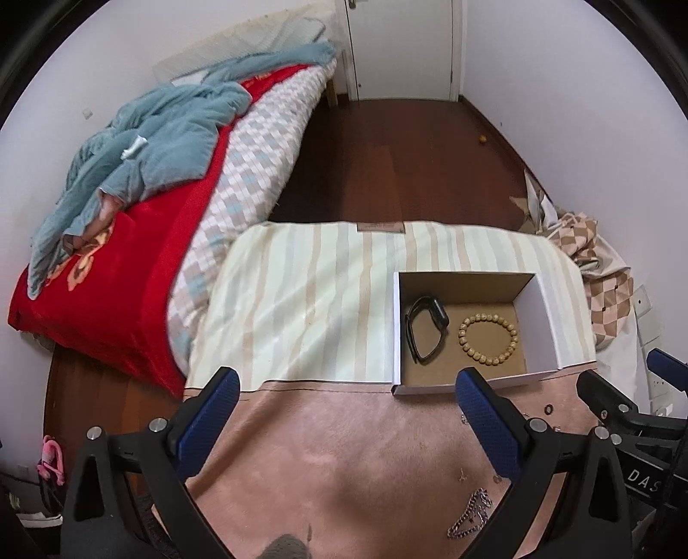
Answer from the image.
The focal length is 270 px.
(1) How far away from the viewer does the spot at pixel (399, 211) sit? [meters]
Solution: 1.048 meters
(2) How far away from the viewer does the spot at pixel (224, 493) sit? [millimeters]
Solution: 226 millimeters
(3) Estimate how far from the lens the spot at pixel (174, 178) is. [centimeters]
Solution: 46.1 centimeters
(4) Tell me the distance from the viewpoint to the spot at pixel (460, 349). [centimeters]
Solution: 29.3 centimeters
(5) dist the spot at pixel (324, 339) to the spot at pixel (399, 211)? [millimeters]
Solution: 878 millimeters
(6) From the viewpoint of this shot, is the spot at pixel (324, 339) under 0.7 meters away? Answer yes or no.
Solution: yes
